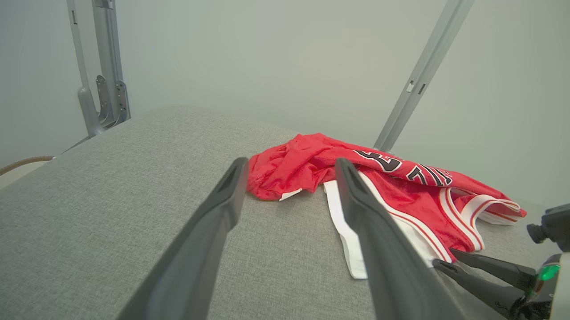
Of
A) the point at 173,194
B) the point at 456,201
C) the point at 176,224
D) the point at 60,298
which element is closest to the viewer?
the point at 60,298

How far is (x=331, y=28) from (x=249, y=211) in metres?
0.576

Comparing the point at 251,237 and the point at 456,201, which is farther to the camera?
the point at 456,201

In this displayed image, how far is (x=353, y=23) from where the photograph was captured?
59.3 centimetres

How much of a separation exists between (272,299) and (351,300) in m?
0.072

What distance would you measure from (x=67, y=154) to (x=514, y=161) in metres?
1.193

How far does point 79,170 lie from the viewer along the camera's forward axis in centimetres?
24.3

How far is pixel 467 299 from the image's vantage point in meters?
0.213

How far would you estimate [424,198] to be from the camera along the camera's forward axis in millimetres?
306

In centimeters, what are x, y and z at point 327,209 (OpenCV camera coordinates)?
(5.5, 7.0, 27.3)

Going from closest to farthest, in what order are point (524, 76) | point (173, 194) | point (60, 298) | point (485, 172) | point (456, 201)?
1. point (60, 298)
2. point (173, 194)
3. point (456, 201)
4. point (524, 76)
5. point (485, 172)

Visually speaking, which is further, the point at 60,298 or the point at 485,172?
the point at 485,172

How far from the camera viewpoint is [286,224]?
0.792 ft

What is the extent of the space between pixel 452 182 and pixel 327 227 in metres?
0.216

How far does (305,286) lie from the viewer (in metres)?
0.194

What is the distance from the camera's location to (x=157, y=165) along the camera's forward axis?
276 mm

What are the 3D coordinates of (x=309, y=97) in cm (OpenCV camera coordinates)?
(8.2, -18.4, 71.2)

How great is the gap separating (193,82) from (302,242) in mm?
681

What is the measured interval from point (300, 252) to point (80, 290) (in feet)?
0.599

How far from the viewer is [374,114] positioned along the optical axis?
0.717 meters

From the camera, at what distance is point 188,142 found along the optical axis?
330 mm

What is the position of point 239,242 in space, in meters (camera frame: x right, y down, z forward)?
(-0.044, 0.088, 0.213)

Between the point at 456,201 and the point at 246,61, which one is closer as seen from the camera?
the point at 456,201
